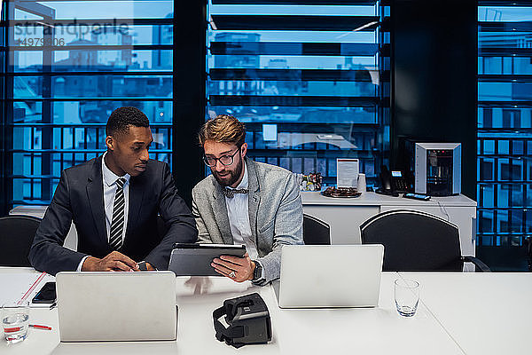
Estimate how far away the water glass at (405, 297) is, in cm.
187.8
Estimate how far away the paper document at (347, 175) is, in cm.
432.8
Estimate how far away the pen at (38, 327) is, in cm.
176.4
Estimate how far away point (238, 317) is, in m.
1.68
